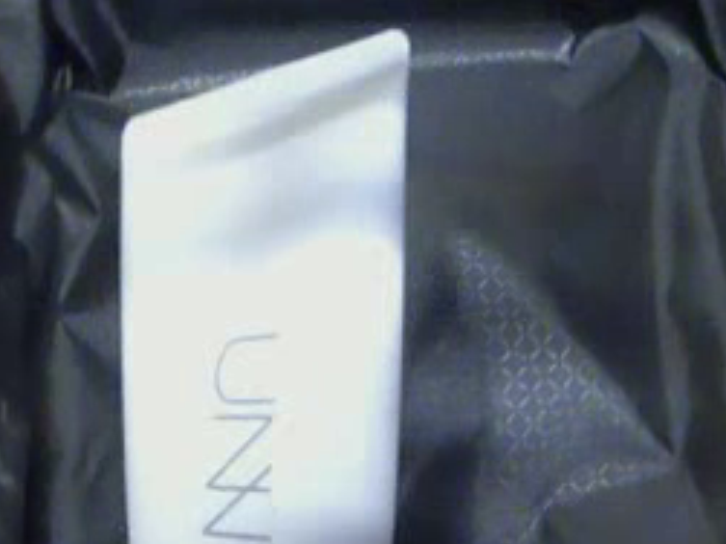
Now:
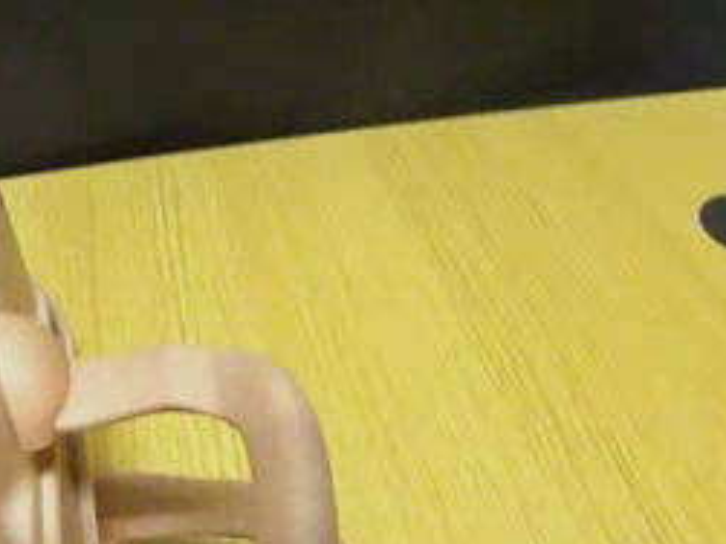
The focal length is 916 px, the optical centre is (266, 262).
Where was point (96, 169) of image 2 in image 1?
out of view
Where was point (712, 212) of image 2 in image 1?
out of view
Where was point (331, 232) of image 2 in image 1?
out of view
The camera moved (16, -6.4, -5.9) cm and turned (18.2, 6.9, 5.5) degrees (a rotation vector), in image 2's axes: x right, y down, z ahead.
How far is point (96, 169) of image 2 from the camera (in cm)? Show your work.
Same point in image 1: out of view, so can't triangulate
Estimated depth ~ 47.4 cm
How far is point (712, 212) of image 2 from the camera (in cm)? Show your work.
Same point in image 1: out of view, so can't triangulate
Estimated depth ~ 41.7 cm
